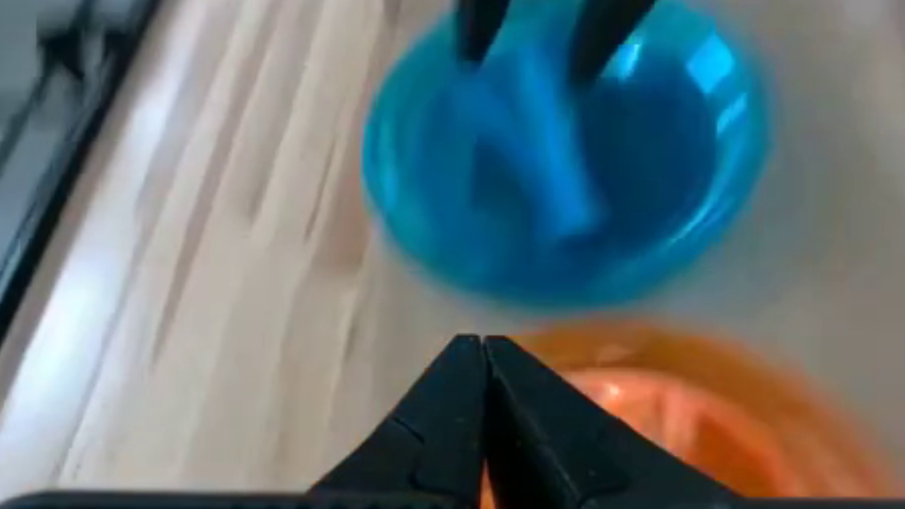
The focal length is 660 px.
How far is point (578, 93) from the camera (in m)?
0.29
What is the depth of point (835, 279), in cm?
37.3
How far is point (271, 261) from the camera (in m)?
0.47
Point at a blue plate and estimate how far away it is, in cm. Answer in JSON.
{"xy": [552, 192], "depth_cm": 27.1}
